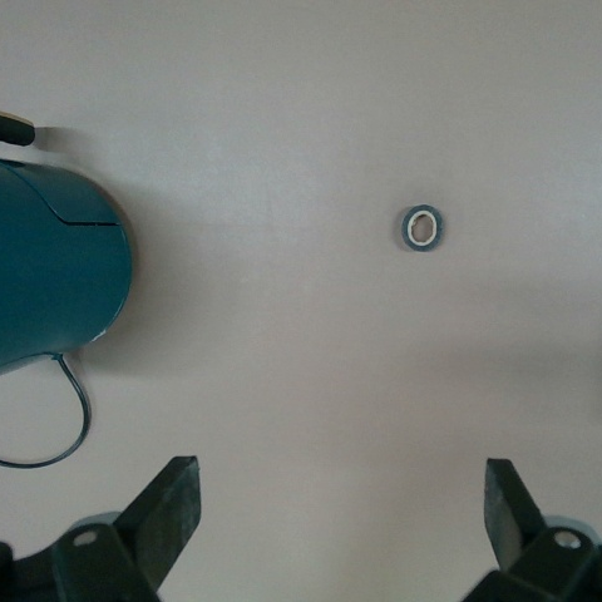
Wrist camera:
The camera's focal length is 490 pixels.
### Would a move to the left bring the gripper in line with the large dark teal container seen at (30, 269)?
yes

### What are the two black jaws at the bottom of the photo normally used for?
Gripping and picking up objects

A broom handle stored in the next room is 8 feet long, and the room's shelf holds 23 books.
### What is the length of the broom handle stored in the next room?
The broom handle is 8 feet long.

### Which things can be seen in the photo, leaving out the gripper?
A teal rounded object, a dark cord or loop, a small tape-like ring and a dark-tipped item

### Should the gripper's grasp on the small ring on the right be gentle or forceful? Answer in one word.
Gentle

